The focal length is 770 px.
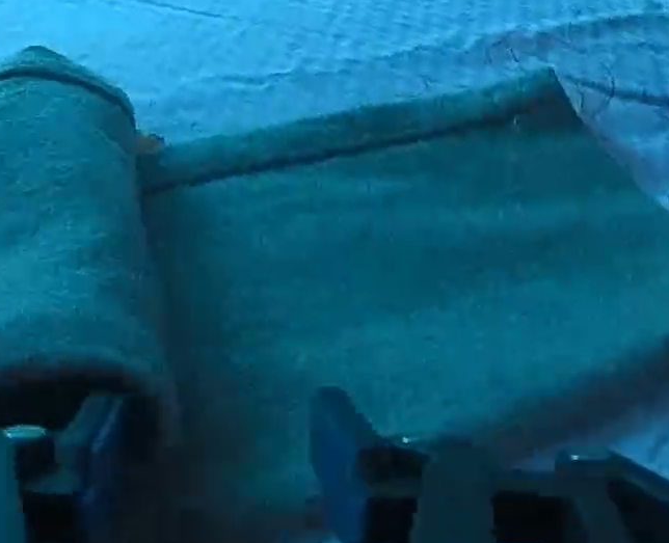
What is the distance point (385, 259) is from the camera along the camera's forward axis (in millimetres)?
219

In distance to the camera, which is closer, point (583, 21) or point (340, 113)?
point (340, 113)

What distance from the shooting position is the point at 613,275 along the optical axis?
21.0 cm

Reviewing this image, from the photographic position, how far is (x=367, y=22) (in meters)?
0.340

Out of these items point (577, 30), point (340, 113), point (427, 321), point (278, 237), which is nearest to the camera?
point (427, 321)

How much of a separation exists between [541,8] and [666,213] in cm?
16.1

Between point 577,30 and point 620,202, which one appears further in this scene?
point 577,30

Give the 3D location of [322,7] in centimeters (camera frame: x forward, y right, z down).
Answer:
(35.8, -0.4, -12.6)

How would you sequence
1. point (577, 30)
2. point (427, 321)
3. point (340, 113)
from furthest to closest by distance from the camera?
point (577, 30) → point (340, 113) → point (427, 321)

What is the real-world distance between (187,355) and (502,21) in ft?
0.763

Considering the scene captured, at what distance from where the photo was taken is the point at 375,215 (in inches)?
9.21

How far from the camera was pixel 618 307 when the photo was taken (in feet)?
0.653

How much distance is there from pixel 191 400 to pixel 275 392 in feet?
0.066

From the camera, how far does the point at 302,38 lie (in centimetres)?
32.9

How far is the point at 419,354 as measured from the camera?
191 millimetres

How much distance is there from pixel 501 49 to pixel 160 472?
0.778ft

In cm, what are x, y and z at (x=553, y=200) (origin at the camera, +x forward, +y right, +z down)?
(23.8, 6.9, -2.1)

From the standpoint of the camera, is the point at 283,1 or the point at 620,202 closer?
the point at 620,202

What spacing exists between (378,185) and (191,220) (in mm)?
60

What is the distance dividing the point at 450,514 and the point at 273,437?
96mm

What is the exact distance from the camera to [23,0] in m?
0.393

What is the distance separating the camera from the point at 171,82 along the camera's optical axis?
30.4cm

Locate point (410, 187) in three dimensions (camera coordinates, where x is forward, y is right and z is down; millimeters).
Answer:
(243, 24, -26)
